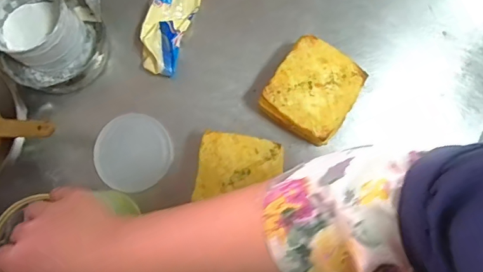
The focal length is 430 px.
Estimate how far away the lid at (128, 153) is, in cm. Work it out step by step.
Edge pixels: (93, 153), (174, 153)
Real size ~ 12.4 cm
Apparent size = 174 - 93 = 81 px
Depth = focal length * real size / apparent size = 430 * 12.4 / 81 = 65.8 cm
